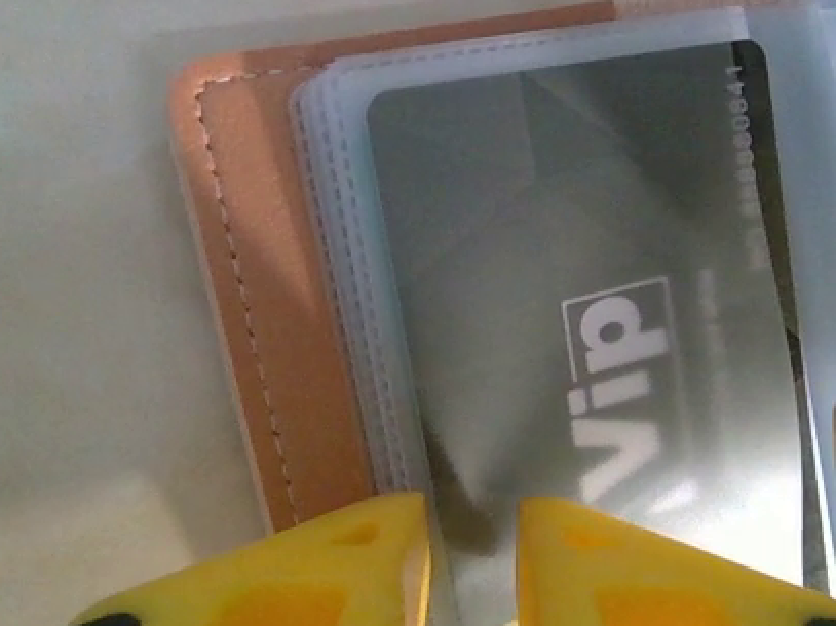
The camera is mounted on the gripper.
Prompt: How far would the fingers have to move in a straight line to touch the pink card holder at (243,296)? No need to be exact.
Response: 4 centimeters

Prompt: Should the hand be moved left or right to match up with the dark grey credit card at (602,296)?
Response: Right

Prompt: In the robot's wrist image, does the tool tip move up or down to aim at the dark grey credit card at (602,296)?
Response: Up

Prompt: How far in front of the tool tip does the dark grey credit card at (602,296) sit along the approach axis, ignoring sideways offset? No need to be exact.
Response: 2 centimeters

